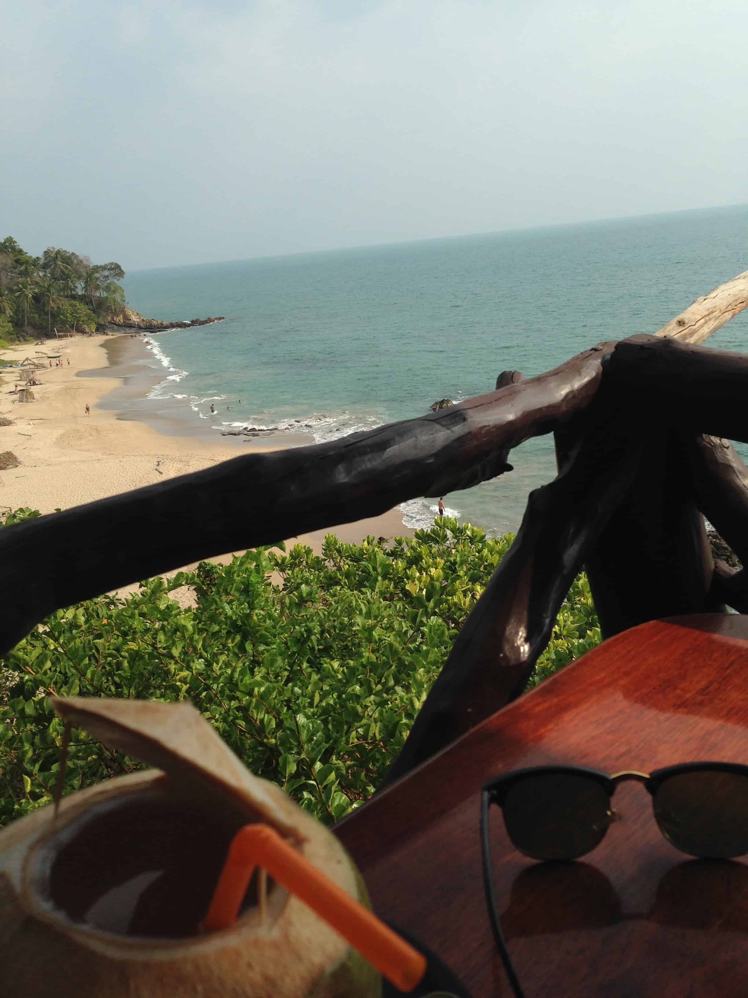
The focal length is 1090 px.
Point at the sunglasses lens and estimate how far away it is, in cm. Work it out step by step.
Pixel: (556, 815)
Endpoints: (504, 817), (609, 812)
Span in pixels = √((609 − 504)² + (817 − 812)²) = 105 px
Actual span ≈ 4.9 cm
Depth = focal length × actual span / span in pixels = 1090 × 4.9 / 105 = 50.9 cm
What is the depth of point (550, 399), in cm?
72.1
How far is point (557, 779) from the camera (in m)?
0.512
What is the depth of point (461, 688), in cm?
71.3
